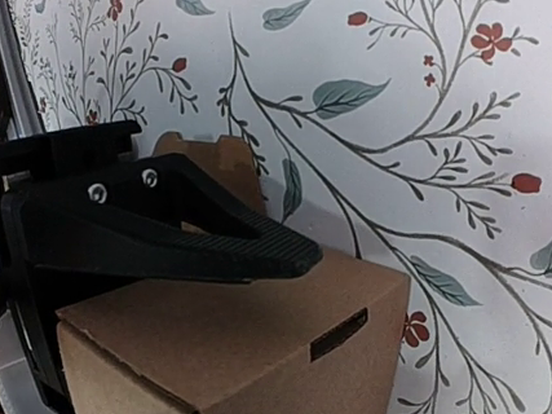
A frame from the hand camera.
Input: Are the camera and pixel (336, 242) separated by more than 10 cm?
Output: yes
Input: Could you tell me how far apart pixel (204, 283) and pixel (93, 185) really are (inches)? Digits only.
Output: 1.7
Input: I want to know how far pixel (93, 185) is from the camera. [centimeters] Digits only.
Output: 11.8
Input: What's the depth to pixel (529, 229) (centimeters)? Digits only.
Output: 12.4
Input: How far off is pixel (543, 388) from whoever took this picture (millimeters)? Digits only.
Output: 122
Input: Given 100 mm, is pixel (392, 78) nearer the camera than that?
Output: no
